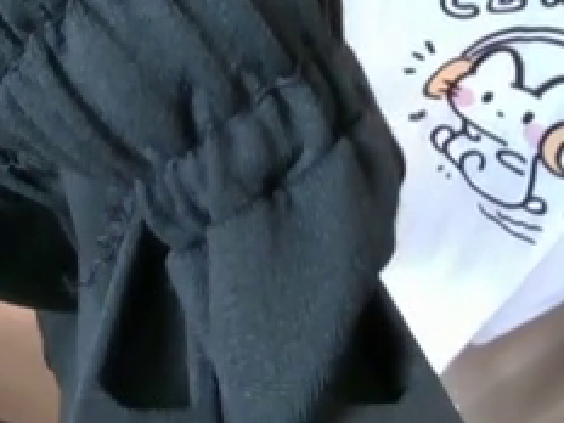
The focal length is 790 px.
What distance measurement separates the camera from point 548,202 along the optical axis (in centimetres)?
68.8

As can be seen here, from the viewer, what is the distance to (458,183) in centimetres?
74.8

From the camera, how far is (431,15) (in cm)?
60.6

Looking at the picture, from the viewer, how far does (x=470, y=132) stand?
706 mm

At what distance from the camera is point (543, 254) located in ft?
2.39

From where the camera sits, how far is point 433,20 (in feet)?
1.99

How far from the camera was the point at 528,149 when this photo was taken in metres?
0.67
